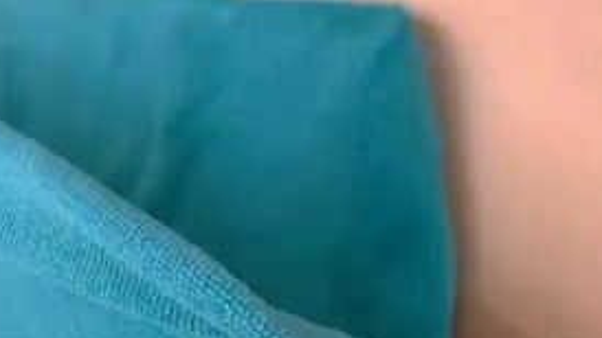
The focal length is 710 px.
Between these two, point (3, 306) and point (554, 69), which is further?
point (3, 306)

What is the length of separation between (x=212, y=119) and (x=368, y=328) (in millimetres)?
70

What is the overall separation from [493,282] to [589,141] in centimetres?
3.1

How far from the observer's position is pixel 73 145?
8.64 inches

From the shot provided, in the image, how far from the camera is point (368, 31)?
0.16 metres

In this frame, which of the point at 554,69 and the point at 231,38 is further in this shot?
the point at 231,38

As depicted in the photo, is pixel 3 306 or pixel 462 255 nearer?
pixel 462 255

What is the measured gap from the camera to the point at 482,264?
0.472 ft

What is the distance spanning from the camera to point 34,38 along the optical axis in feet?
0.79

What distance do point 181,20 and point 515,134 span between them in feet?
0.33

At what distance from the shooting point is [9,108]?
0.24 meters

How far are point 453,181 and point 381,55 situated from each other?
32mm

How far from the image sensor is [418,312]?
14.6 centimetres

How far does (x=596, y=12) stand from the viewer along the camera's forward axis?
138mm

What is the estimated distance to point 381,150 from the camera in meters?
0.16

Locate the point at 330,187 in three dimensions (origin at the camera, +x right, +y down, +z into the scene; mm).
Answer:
(6, 5, 164)

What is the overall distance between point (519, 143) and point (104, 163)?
12.0 cm

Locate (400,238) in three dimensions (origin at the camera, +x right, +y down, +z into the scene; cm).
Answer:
(2.1, 1.5, 15.2)

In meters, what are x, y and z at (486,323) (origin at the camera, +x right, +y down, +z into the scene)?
(0.036, 0.031, 0.141)

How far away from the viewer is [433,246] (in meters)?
0.15

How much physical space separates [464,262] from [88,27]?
0.14 m
